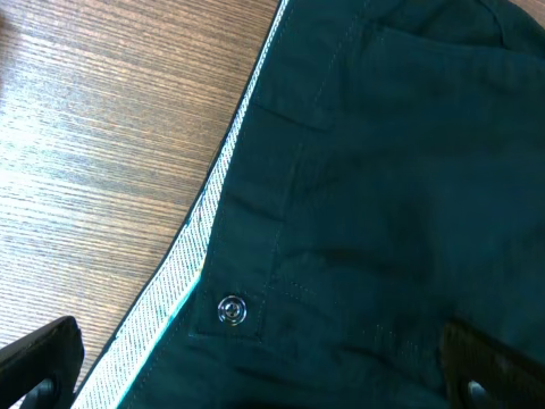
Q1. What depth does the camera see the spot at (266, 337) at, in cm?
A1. It's roughly 19.7 centimeters from the lens.

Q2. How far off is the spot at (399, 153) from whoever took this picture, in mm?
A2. I'd say 216 millimeters.

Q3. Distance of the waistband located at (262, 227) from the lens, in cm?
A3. 19.5 centimeters or so.

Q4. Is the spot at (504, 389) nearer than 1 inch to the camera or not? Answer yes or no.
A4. no

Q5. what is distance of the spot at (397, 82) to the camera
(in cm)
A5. I'd say 21.3 centimeters.

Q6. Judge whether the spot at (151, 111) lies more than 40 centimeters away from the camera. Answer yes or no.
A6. no

